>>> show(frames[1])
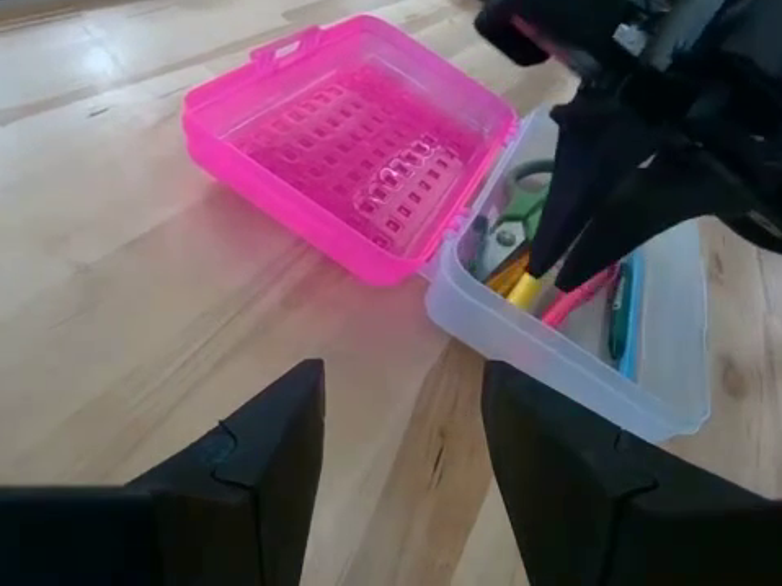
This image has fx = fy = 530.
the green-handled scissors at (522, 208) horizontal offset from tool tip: 9 centimeters right.
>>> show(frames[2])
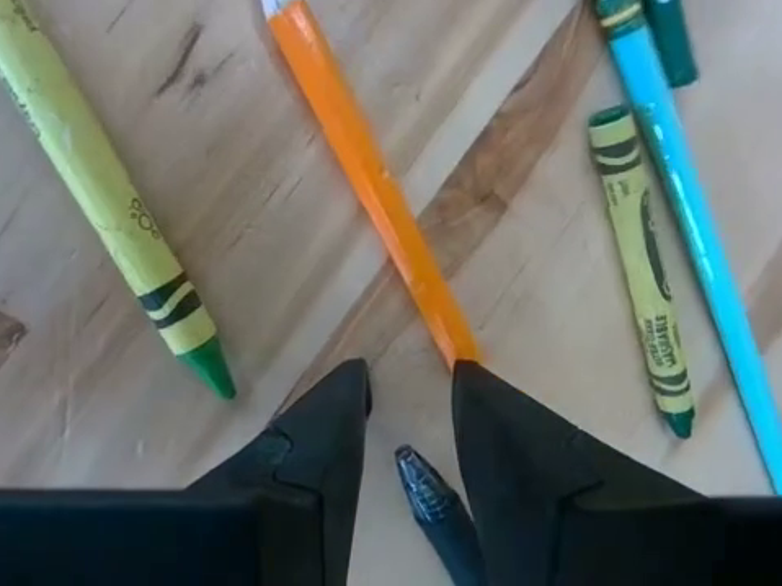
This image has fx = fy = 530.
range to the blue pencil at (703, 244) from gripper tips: 7 centimeters.
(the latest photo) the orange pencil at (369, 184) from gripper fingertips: 4 centimeters.
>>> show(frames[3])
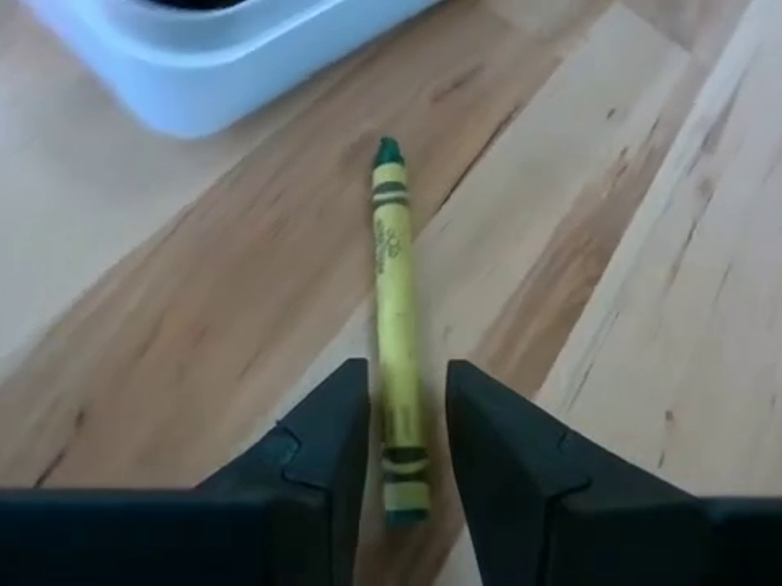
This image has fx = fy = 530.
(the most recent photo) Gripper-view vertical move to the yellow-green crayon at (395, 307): Up.
